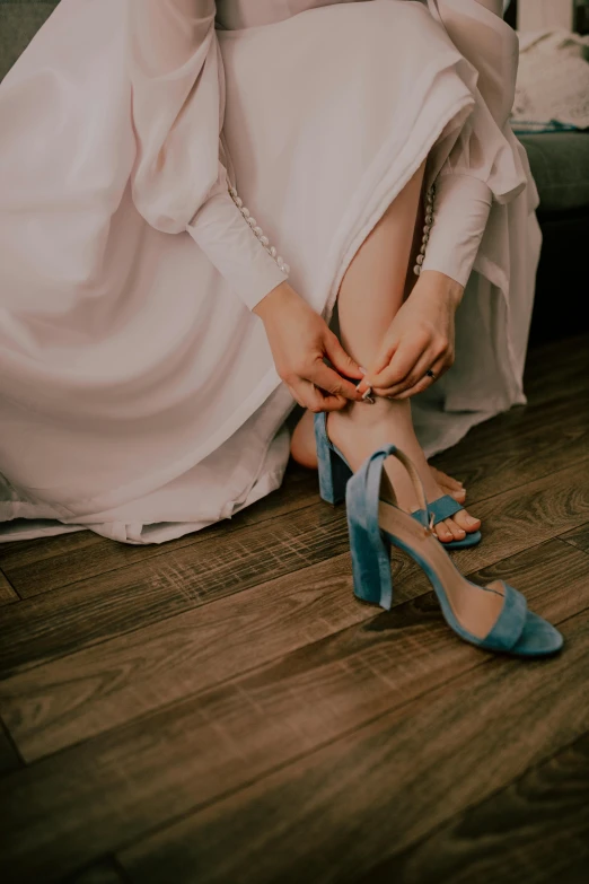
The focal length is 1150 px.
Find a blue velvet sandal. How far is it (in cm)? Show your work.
Pixel: (436, 565)
Edge pixels: (348, 490), (548, 655)
Span in the image = √((548 - 348)² + (655 - 490)²) = 259 px
Real span ≈ 21.0 cm
Distance from the camera = focal length · real span / span in the image = 1150 · 21.0 / 259 = 93.2 cm
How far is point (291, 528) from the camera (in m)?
1.13
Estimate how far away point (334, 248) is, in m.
1.06
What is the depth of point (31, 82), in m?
1.11
